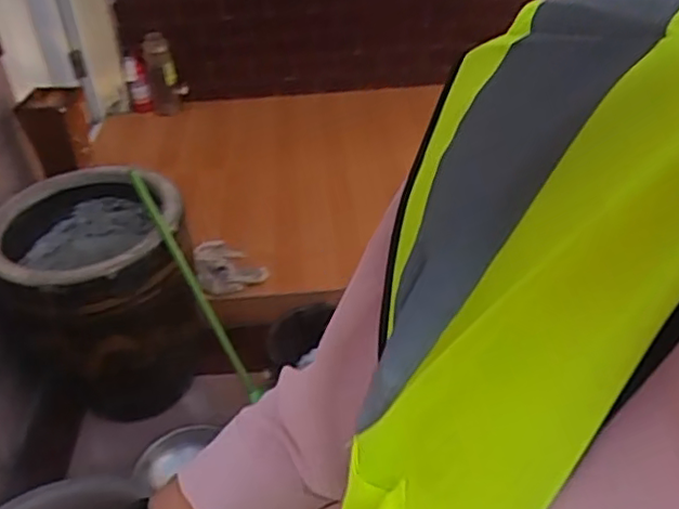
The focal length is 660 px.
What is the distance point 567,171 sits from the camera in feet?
0.680

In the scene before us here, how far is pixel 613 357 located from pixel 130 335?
149.0 centimetres

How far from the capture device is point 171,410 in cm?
190.2

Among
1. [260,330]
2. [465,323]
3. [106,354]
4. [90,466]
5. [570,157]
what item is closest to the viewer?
[570,157]

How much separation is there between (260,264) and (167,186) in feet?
2.035

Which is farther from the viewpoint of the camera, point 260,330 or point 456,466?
point 260,330

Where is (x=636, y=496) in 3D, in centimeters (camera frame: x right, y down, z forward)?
(8.5, 6.9, 19.2)

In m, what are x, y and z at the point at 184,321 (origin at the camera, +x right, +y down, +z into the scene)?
(-0.405, 0.174, 1.711)

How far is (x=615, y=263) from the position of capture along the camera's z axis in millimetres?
194

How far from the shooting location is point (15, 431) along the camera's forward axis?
5.234ft

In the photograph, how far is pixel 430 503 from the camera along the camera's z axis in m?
0.260

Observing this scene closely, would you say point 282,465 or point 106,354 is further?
point 106,354

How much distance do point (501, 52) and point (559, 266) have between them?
83 millimetres

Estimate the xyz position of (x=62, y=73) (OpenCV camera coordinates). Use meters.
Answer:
(-1.122, -0.733, 2.649)

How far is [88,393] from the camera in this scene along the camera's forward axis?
163.0cm

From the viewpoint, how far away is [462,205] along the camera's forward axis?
10.04 inches

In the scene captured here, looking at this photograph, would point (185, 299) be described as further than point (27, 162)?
No

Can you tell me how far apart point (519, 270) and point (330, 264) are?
2.168 m

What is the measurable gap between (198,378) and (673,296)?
1891 mm

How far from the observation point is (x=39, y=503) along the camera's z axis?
1400 millimetres

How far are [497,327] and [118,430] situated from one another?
1765 millimetres

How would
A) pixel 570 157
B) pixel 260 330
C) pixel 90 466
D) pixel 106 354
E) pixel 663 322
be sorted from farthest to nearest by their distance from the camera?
1. pixel 260 330
2. pixel 90 466
3. pixel 106 354
4. pixel 570 157
5. pixel 663 322

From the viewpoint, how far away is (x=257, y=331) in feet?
6.893
